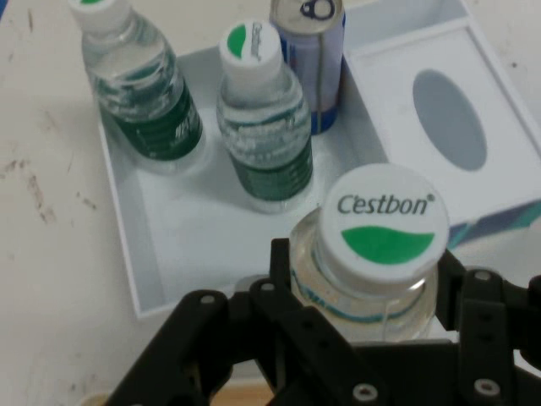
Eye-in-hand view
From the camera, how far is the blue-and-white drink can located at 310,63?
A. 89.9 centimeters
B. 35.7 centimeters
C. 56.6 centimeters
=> B.
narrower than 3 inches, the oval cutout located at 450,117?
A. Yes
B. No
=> A.
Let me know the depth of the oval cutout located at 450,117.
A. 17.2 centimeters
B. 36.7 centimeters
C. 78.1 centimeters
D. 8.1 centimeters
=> B.
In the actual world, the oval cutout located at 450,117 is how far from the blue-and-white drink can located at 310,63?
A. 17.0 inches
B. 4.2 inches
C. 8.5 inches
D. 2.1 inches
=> B.
